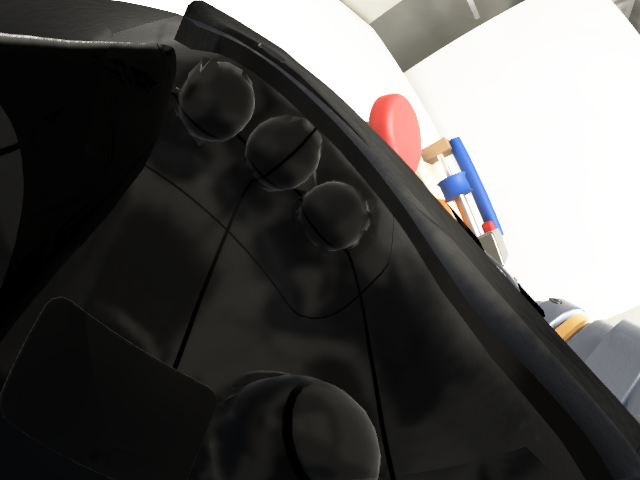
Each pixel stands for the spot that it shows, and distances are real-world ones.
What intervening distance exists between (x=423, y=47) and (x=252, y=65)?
2.576 meters

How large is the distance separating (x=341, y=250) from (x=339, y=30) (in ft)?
2.856

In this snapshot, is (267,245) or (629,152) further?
(629,152)

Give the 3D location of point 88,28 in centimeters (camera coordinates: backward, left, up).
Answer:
(-1.4, 1.7, 1.6)

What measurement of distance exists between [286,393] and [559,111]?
128.6 cm

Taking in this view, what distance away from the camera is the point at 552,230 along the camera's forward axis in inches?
35.19

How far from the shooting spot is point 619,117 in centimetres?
65.9

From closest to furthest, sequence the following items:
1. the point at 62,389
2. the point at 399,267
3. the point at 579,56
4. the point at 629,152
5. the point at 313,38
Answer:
the point at 62,389 < the point at 399,267 < the point at 313,38 < the point at 629,152 < the point at 579,56

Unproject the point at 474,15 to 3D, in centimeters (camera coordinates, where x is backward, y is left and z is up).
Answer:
(-132.4, -93.0, 135.2)

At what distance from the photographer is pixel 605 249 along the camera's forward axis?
0.759m

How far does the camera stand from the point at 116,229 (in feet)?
0.113

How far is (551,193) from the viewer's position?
0.884 meters

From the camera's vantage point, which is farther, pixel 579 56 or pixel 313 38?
pixel 579 56

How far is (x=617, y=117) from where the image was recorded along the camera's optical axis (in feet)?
2.182

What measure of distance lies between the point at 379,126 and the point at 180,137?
0.267ft

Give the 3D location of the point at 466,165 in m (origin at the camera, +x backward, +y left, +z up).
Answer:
(-0.603, -0.321, 0.163)

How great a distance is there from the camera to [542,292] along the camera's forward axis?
3.048 ft

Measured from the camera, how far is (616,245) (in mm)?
728

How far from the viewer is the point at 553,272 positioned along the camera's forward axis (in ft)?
2.950

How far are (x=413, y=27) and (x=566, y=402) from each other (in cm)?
236.3

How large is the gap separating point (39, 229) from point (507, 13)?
149.2 cm

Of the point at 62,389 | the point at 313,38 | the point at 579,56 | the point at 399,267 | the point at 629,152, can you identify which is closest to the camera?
the point at 62,389

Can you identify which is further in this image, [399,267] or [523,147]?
[523,147]
